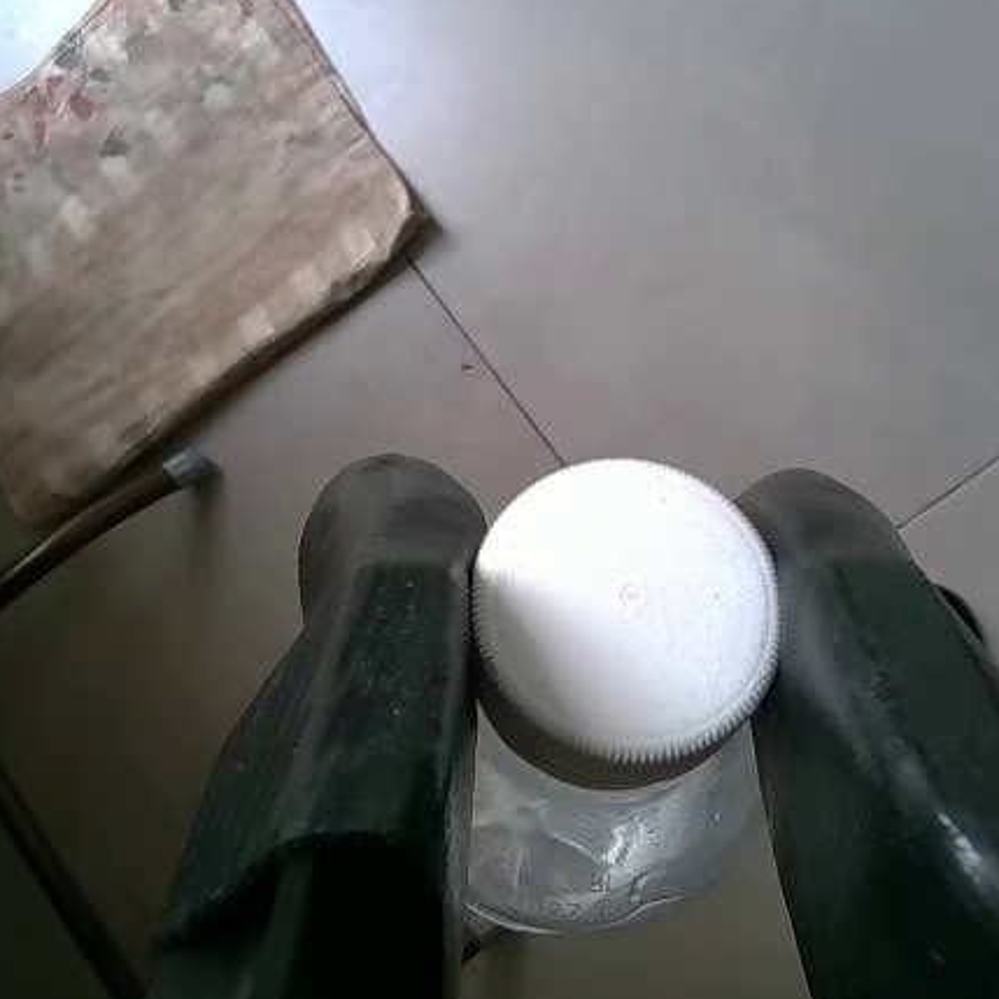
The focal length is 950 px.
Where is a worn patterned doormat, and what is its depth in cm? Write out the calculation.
Pixel: (140, 241)
Edge pixels: (24, 80), (245, 370)
Size in the image = sqrt((245 - 24)**2 + (370 - 80)**2) = 365 px
Physical size ~ 29.5 cm
Distance from the camera = focal length * physical size / size in the image = 950 * 29.5 / 365 = 76.8 cm
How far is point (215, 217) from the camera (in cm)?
71.0
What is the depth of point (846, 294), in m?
0.631
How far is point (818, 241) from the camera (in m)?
0.631
